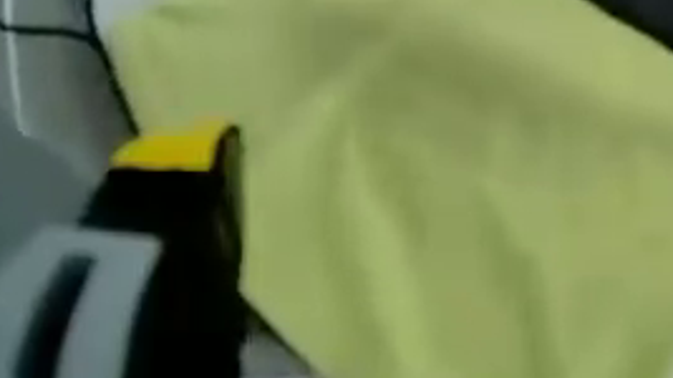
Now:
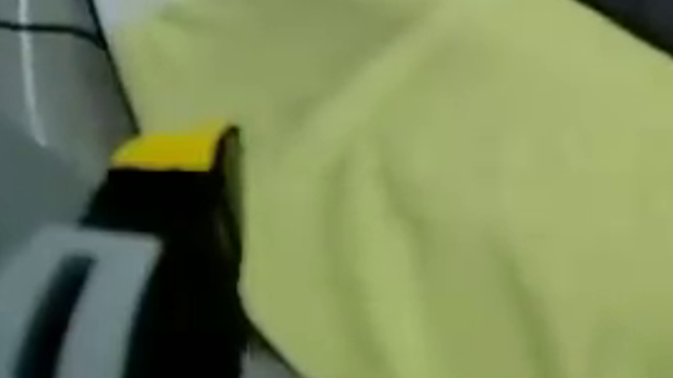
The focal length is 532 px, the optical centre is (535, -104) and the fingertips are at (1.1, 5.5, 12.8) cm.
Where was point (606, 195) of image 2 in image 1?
[588, 171]
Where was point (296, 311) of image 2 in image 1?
[295, 299]
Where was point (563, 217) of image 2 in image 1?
[548, 195]
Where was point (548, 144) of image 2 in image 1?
[532, 124]
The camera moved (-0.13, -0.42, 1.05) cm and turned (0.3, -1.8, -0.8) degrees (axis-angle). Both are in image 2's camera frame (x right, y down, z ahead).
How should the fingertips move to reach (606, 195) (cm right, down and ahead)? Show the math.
Same point in image 1: (588, 171)
Lens distortion: too large to triangulate
Depth by eye: about 18.3 cm
Right of the camera: about 2.7 cm
Down from the camera: about 11.7 cm
Offset = (right, down, depth) - fingertips = (2.7, 11.7, 18.3) - (1.1, 5.5, 12.8) = (1.6, 6.2, 5.5) cm
If I closed now, would that point be between the fingertips? no
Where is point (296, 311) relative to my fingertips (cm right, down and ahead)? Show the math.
Same point in image 1: (295, 299)
Lens distortion: too large to triangulate
Depth by eye: about 14.0 cm
Right of the camera: about -9.1 cm
Down from the camera: about 15.7 cm
Offset = (right, down, depth) - fingertips = (-9.1, 15.7, 14.0) - (1.1, 5.5, 12.8) = (-10.2, 10.2, 1.2) cm
If I closed now, would that point be between the fingertips? no
